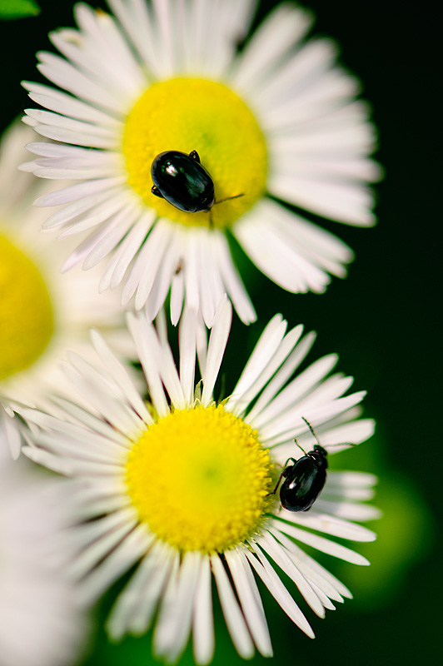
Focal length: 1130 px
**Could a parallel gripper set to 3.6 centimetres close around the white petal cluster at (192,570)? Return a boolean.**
true

